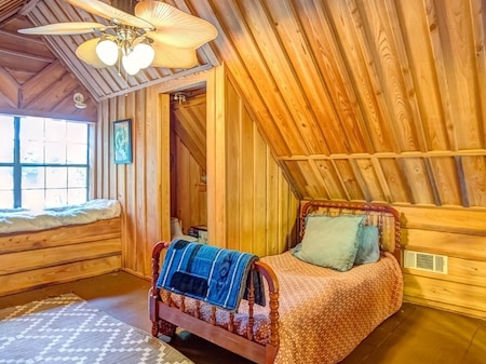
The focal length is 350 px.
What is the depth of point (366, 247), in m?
3.162
